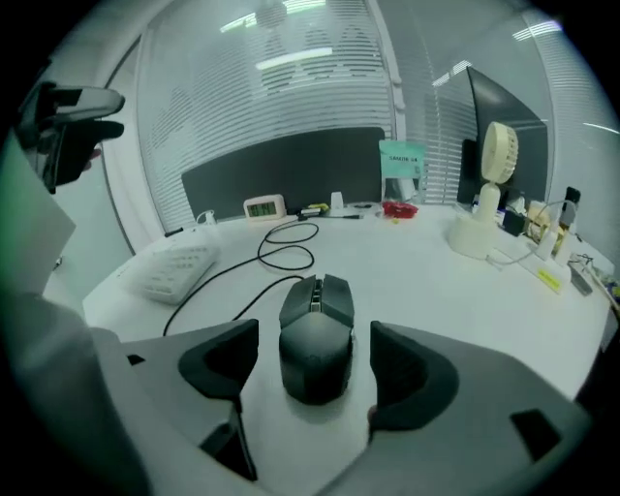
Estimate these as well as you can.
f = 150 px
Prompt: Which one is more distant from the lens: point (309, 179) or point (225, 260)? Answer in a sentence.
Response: Point (309, 179) is the farther one.

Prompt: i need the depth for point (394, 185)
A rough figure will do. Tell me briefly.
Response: About 43 centimeters from the camera.

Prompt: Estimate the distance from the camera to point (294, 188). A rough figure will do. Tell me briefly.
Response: Approximately 49 centimeters.

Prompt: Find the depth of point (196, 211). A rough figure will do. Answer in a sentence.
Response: It's about 58 centimeters away.

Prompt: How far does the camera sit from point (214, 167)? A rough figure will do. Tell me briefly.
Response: Roughly 47 centimeters from the viewpoint.

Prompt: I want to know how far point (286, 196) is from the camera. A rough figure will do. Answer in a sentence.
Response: I'd say 50 centimeters.

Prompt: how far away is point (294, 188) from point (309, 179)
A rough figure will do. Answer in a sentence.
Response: It comes to 6 centimeters.

